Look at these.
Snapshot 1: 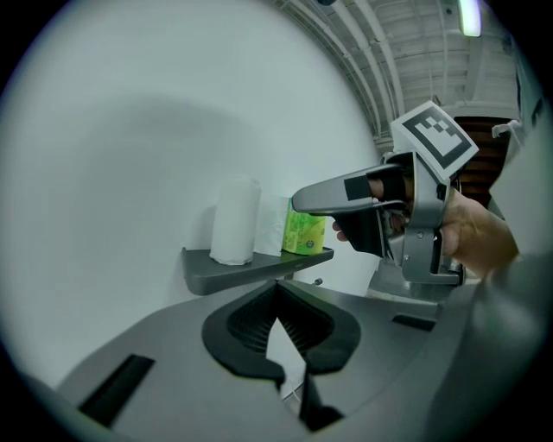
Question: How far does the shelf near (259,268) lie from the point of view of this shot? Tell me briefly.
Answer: The depth of the shelf near (259,268) is 5.5 inches.

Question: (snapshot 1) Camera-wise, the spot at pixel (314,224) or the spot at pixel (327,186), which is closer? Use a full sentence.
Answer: In the depth comparison of the spot at pixel (314,224) and the spot at pixel (327,186), the closer one is the spot at pixel (327,186).

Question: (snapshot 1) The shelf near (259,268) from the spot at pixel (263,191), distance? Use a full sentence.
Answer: The segment joining the shelf near (259,268) and the spot at pixel (263,191) has a length of 6.2 inches.

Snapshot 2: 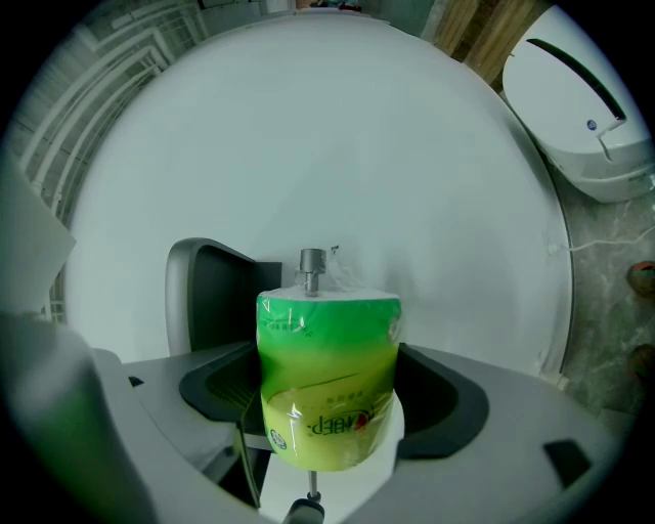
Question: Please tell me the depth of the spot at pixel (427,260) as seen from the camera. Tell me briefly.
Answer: The spot at pixel (427,260) sits 6.6 inches from the camera.

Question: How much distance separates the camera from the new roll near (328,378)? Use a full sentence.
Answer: From where the picture was taken, the new roll near (328,378) is about 2.1 inches away.

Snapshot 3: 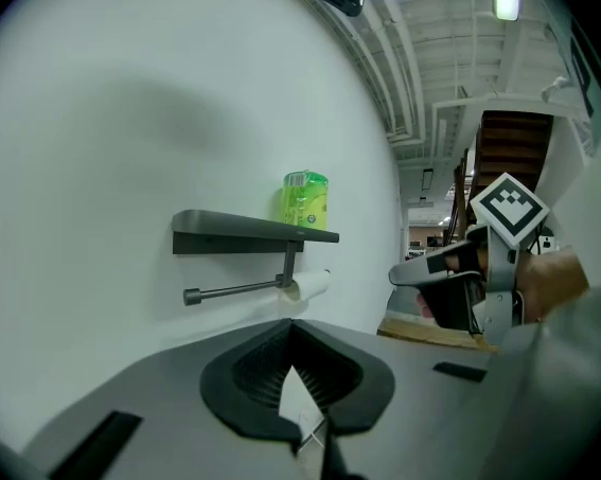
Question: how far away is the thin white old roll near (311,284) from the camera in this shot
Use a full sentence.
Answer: Looking through the camera, the thin white old roll near (311,284) is about 9.9 inches away.

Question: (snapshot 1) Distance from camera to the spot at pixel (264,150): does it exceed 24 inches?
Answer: No.

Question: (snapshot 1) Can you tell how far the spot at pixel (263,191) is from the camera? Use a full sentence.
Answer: The spot at pixel (263,191) lies at roughly 9.9 inches from the camera.

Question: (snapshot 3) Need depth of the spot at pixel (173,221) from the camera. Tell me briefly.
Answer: The depth of the spot at pixel (173,221) is 6.4 inches.

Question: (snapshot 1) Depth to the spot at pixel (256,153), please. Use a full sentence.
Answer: Looking through the camera, the spot at pixel (256,153) is about 9.2 inches away.

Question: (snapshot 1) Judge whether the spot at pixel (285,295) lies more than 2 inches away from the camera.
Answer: Yes.

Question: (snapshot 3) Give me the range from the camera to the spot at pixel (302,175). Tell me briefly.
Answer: The depth of the spot at pixel (302,175) is 10.4 inches.

